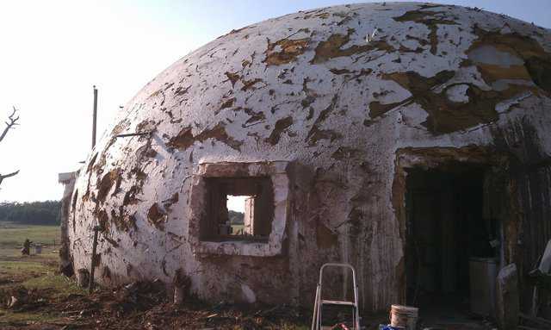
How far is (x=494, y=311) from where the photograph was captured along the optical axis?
5715mm

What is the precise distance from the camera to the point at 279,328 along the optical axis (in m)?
5.27

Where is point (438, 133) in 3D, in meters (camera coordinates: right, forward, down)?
(1.91, 5.68, -0.36)

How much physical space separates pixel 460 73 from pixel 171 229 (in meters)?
4.21

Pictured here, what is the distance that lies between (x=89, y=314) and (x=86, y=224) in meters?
2.09

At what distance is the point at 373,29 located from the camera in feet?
22.7

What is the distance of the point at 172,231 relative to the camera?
20.9ft

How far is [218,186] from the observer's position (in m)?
6.46

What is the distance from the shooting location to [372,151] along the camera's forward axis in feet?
18.7

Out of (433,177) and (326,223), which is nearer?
(326,223)

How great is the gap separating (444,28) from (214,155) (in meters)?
3.68

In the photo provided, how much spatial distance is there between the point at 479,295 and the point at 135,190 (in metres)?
4.77

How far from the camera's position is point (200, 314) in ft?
19.1

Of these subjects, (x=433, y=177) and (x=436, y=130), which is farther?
(x=433, y=177)

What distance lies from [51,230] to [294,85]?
33.4m

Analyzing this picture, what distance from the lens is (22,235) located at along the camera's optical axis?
29.0 m

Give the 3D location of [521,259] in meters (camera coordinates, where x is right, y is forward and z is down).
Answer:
(2.81, 5.55, 1.08)

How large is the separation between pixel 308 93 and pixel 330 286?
2.41 meters

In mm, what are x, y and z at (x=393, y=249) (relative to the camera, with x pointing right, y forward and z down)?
(1333, 5504, 957)

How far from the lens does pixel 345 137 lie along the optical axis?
19.1 ft

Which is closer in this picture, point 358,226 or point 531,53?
point 358,226
